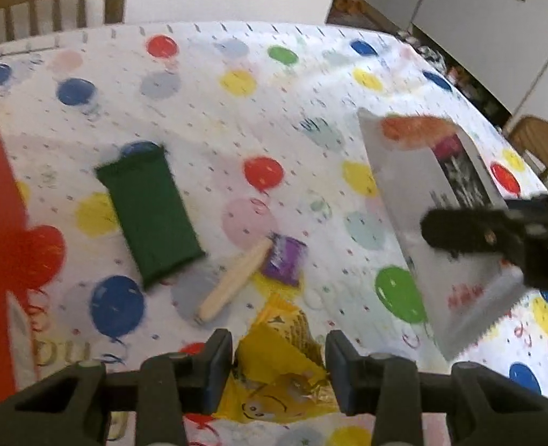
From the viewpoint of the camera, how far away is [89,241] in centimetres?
26.6

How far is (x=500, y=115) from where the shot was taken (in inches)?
76.72

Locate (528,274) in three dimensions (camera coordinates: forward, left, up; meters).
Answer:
(0.098, -0.073, -0.014)

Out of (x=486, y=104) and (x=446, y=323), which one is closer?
(x=446, y=323)

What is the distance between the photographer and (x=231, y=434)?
207 millimetres

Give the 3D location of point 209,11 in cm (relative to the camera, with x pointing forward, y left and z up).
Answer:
(109.0, 19.6, 64.4)

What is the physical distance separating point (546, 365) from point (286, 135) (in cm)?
32.3

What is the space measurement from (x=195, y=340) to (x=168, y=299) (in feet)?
0.109

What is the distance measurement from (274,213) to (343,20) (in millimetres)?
2569

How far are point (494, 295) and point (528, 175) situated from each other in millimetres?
408

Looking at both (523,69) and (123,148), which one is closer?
(123,148)

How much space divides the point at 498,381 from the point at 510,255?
0.052 meters

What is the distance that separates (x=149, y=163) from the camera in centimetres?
25.7

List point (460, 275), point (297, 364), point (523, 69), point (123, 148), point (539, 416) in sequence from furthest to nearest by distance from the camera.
point (523, 69), point (123, 148), point (460, 275), point (297, 364), point (539, 416)

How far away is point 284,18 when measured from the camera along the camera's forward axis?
120.5cm

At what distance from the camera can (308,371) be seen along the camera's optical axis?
126mm

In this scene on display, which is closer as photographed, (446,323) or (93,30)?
(446,323)

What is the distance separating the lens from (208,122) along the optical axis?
0.369 meters

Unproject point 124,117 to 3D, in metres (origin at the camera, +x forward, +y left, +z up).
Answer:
(0.353, 0.141, 0.100)

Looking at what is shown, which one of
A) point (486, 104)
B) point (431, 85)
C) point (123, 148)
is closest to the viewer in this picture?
point (123, 148)

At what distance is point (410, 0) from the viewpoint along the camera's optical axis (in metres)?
2.232

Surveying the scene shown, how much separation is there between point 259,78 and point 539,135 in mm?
469

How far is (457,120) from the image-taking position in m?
0.481
